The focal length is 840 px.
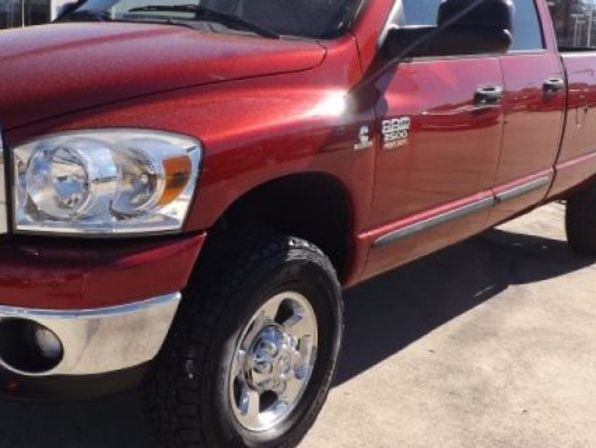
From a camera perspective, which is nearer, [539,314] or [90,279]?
[90,279]

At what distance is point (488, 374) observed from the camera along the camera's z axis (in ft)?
13.4

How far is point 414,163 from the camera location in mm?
3530

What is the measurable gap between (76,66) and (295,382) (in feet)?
4.52

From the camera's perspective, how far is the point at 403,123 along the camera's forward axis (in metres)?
3.39

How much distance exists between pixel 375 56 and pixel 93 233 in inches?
58.5

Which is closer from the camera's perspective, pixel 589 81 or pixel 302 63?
pixel 302 63

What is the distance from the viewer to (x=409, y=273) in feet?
19.0

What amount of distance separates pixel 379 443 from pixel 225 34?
1.69 meters

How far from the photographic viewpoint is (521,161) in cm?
456

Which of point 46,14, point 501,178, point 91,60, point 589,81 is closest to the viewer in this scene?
point 91,60

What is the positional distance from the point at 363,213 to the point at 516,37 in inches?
77.1

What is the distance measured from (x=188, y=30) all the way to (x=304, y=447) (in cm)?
168

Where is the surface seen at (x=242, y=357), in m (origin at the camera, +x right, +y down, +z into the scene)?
(-0.19, 0.45, 2.83)

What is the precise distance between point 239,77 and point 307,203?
66 cm

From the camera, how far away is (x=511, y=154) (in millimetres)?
4405

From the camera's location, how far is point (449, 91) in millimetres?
3729

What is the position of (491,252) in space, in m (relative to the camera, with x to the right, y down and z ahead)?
(1.45, 0.22, 6.55)

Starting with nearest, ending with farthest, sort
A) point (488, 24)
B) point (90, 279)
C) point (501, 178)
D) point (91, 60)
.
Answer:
point (90, 279) → point (91, 60) → point (488, 24) → point (501, 178)

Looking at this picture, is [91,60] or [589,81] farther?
[589,81]

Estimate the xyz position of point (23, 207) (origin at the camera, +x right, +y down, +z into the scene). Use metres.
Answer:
(-0.78, -0.05, 2.31)

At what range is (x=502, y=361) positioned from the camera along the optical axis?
4264mm

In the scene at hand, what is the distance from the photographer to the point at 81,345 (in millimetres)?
2287
